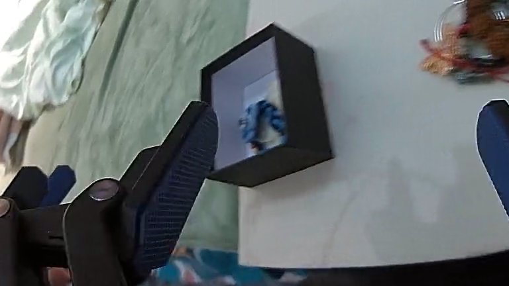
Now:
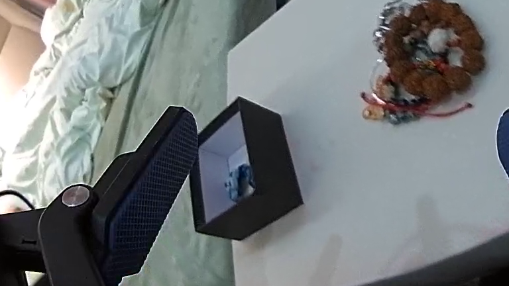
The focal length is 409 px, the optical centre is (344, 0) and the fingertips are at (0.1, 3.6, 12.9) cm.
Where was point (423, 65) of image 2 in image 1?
[506, 22]
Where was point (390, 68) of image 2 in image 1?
[469, 18]
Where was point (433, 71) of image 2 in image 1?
out of view
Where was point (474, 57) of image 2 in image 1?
out of view
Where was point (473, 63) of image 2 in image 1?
out of view
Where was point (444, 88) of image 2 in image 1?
out of view
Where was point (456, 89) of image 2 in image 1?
out of view
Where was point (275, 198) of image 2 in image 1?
[302, 149]
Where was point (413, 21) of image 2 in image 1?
out of view
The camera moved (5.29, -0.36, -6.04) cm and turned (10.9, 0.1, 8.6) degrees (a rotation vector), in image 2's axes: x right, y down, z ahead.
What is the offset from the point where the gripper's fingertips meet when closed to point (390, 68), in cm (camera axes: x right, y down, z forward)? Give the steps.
In image 1: (469, 18)
Lens distortion: small
With the camera's turn undone = (469, 18) rotated by (-10.9, -0.1, -8.6) degrees = (478, 78)
Shift in x = 478 − 390 = 88 px
Pixels from centre = 478 − 344 = 134 px
Depth = (focal length × move right − pixels from centre × move ahead) / shift = (409 × 5.29 − 134 × (-6.04)) / 88 = (2163.61 − (-809.36)) / 88 = 2972.97 / 88 = 33.8 cm
Right of the camera = (x − centre x) × depth / focal length = (390 − 344) × 33.8 / 409 = 3.8 cm
Down from the camera = (y − centre y) × depth / focal length = (68 − 0) × 33.8 / 409 = 5.6 cm
Offset = (right, down, depth) − fingertips = (3.8, 5.6, 33.8) − (0.1, 3.6, 12.9) = (3.7, 2.0, 20.9) cm
Is that point where the fingertips would close? no
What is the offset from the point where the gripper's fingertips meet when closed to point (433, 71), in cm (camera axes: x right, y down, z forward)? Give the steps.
In image 1: out of view, so can't triangulate
Estimated depth ≈ 31.5 cm
Right of the camera ≈ 7.0 cm
Down from the camera ≈ 5.6 cm
Offset = (right, down, depth) − fingertips = (7.0, 5.6, 31.5) − (0.1, 3.6, 12.9) = (6.9, 2.0, 18.6) cm
Is that point where the fingertips would close? no
